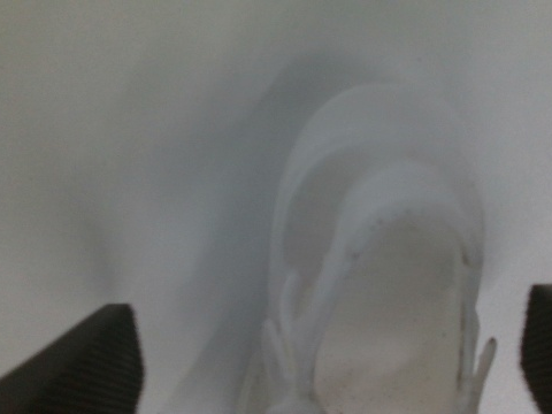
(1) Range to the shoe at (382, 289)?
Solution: Roughly 13.0 centimetres.
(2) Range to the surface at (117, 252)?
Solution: Roughly 14.1 centimetres.
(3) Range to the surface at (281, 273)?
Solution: Roughly 13.5 centimetres.
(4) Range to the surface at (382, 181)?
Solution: Roughly 12.4 centimetres.
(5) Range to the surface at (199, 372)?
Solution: Roughly 14.7 centimetres.
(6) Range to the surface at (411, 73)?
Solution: Roughly 11.9 centimetres.
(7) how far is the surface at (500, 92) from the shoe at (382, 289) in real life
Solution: Roughly 5.5 centimetres.
